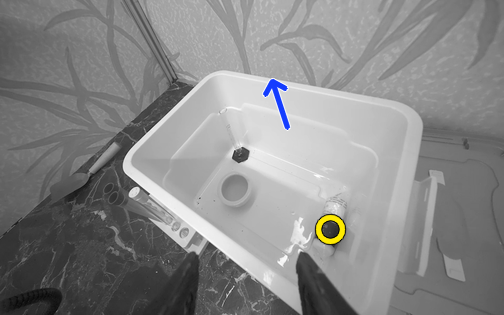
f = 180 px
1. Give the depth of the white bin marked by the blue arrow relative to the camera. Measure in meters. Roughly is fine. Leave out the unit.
0.29
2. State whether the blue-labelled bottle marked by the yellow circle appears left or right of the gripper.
right
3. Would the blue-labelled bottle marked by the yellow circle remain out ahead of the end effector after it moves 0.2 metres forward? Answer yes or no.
No.
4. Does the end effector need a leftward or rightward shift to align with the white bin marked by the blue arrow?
right
